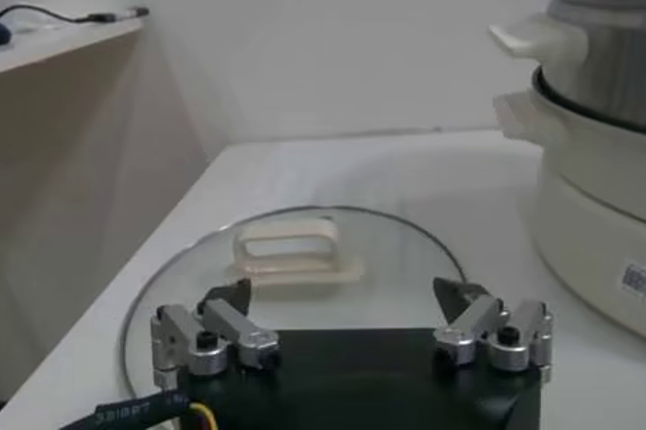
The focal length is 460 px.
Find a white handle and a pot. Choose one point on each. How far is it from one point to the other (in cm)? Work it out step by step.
White handle: at (541, 38), depth ≈ 28.1 cm
Pot: at (639, 42), depth ≈ 23.6 cm
Difference in the image plane ≈ 3.4 cm
Depth difference = 28.1 − 23.6 = 4.5 cm
Total distance = √(difference in the image plane² + depth difference²) = √(3.4² + 4.5²) = 5.6 cm
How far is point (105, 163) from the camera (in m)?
0.782
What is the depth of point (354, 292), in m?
0.378
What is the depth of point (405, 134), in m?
0.683
